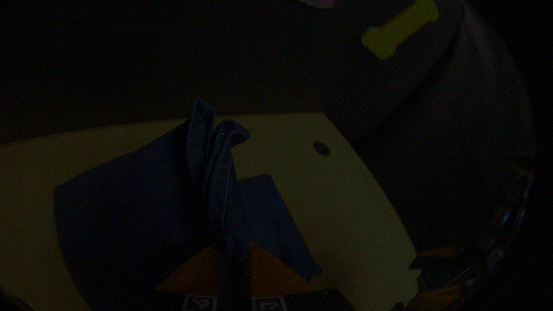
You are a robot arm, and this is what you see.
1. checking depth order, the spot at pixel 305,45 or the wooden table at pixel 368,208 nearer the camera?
The spot at pixel 305,45.
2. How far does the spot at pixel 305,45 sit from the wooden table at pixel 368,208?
42.9 centimeters.
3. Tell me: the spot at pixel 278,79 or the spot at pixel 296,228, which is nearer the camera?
The spot at pixel 296,228.
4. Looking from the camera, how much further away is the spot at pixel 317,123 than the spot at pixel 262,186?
25.7 centimeters.
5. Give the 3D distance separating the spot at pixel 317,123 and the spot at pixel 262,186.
34.0 centimeters.
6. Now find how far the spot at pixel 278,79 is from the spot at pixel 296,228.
29.5 centimeters.
